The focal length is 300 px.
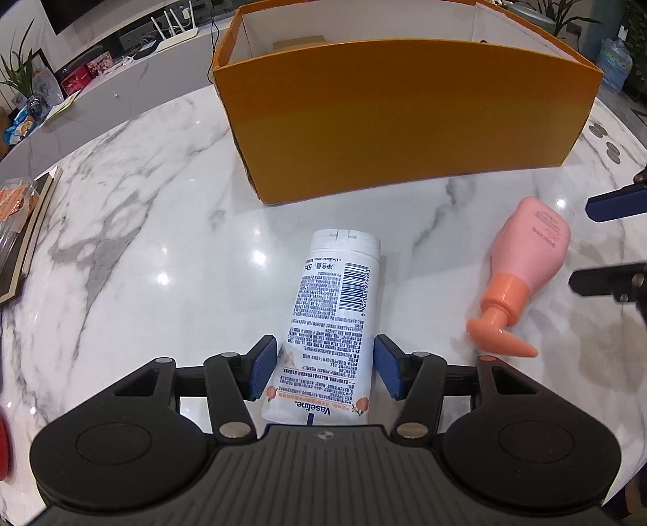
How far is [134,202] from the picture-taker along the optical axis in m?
0.248

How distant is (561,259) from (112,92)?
1561 mm

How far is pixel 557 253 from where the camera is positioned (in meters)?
0.130

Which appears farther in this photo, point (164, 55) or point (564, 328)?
point (164, 55)

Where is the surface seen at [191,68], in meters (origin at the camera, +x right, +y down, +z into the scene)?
(-0.555, -0.847, 0.970)

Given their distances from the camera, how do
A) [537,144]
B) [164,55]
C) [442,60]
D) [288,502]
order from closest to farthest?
[288,502]
[442,60]
[537,144]
[164,55]

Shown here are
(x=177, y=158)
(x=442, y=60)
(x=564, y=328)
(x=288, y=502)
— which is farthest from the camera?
(x=177, y=158)

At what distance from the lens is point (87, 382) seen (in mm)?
167

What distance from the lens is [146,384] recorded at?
77mm

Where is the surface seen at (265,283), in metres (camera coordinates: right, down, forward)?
(-0.038, 0.008, 0.190)

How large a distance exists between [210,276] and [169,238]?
0.192ft

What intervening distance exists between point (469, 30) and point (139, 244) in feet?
1.463

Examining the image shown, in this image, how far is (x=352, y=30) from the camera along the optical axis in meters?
0.263

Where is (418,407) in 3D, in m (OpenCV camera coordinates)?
(0.024, 0.034, 0.068)

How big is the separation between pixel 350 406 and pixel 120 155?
1.252ft

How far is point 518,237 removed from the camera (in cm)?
14.0

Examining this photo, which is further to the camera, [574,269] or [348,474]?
[574,269]

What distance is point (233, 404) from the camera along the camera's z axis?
0.229 feet

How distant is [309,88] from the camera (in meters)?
0.139

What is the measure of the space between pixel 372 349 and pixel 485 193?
15.7 centimetres

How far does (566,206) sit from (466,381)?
0.217 meters

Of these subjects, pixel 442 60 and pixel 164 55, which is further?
pixel 164 55

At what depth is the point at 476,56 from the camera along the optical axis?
12.4 centimetres
